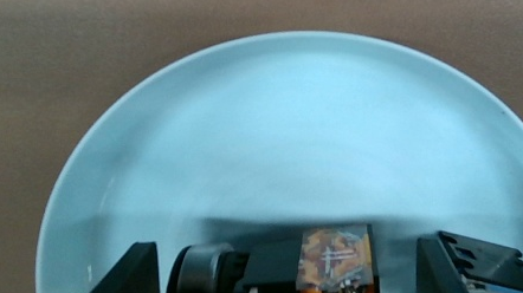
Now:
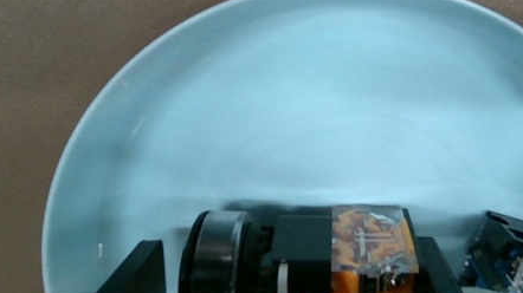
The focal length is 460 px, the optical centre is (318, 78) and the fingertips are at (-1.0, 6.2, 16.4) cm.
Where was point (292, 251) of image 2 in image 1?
[262, 276]
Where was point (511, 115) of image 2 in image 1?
[459, 144]
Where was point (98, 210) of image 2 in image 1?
[94, 224]
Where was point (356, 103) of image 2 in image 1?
[321, 136]
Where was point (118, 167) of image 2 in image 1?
[114, 185]
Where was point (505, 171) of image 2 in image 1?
[456, 194]
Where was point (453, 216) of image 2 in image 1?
[409, 235]
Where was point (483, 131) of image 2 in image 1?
[434, 159]
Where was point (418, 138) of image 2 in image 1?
[376, 166]
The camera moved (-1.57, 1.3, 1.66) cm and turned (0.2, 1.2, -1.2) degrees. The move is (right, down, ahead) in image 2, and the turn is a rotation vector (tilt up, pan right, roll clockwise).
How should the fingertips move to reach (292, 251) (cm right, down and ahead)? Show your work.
Match in image 1: (262, 276)
Lens distortion: small
Corrected for the turn = (262, 276) rotated by (-0.2, -1.2, 1.2) degrees = (248, 277)
Parallax in x = 248 - 292 = -44 px
Pixels from centre = 248 - 318 = -70 px
Depth = (focal length * move right - pixels from centre * move ahead) / parallax = (460 * (-1.57) - (-70) * 1.66) / (-44) = (-722.2 - (-116.2)) / (-44) = -606 / (-44) = 13.8 cm
Right of the camera = (x - centre x) * depth / focal length = (292 - 318) * 13.8 / 460 = -0.8 cm
Down from the camera = (y - centre y) * depth / focal length = (251 - 78) * 13.8 / 460 = 5.2 cm
From the fingertips = (right, down, depth) - fingertips = (-0.8, 5.2, 13.8) - (-1.0, 6.2, 16.4) = (0.2, -1.0, -2.6) cm
Between the fingers? maybe
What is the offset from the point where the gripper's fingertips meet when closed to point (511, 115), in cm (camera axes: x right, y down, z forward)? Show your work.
Match in image 1: (459, 144)
Lens distortion: small
Corrected for the turn = (459, 144) rotated by (-0.2, -1.2, 1.2) degrees = (447, 148)
Parallax in x = 447 - 511 = -64 px
Pixels from centre = 447 - 318 = 129 px
Depth = (focal length * move right - pixels from centre * move ahead) / parallax = (460 * (-1.57) - 129 * 1.66) / (-64) = (-722.2 - 214.14) / (-64) = -936.34 / (-64) = 14.6 cm
Right of the camera = (x - centre x) * depth / focal length = (511 - 318) * 14.6 / 460 = 6.1 cm
Down from the camera = (y - centre y) * depth / focal length = (115 - 78) * 14.6 / 460 = 1.2 cm
From the fingertips = (right, down, depth) - fingertips = (6.1, 1.2, 14.6) - (-1.0, 6.2, 16.4) = (7.1, -5.0, -1.8) cm
Between the fingers? no
